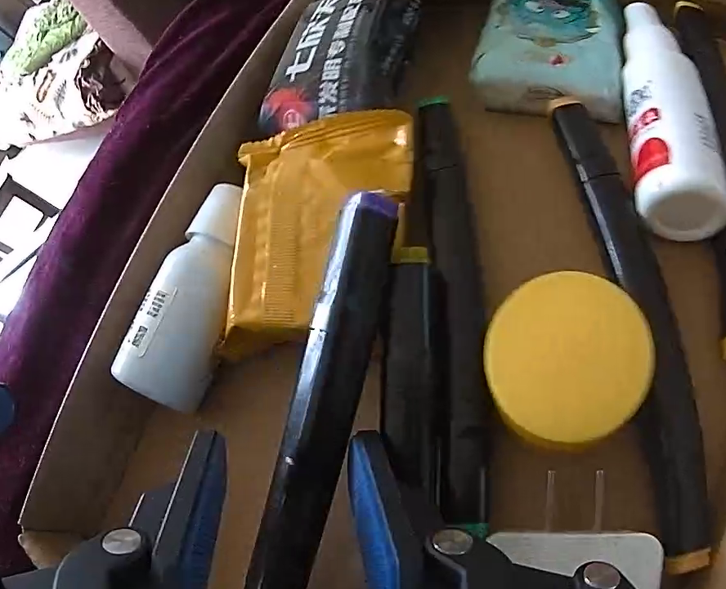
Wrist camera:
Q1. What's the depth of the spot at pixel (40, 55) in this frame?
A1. 57.3 inches

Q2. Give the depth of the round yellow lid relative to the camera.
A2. 4.0 inches

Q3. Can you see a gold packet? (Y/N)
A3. Y

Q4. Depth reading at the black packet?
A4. 6.1 inches

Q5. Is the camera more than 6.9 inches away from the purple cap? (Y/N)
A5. N

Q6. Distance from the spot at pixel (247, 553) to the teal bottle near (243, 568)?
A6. not visible

